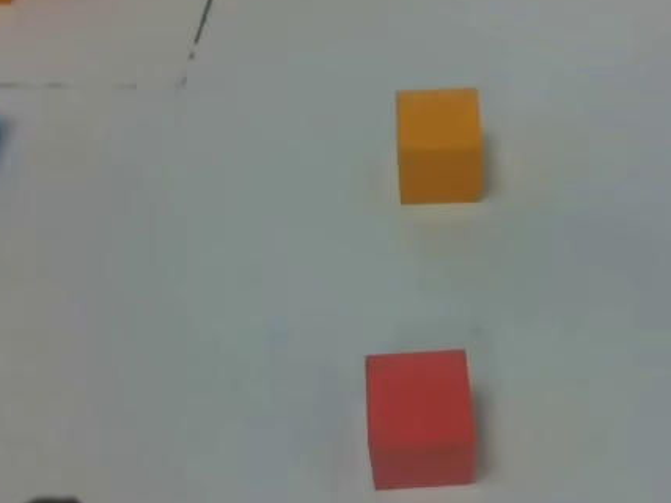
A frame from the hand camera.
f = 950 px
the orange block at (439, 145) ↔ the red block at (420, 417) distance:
0.139 m
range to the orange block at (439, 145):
0.429 m
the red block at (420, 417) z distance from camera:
0.342 m
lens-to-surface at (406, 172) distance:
0.440 m
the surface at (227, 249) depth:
0.446 m
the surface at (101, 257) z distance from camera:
0.444 m
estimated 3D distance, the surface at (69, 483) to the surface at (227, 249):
0.127 m
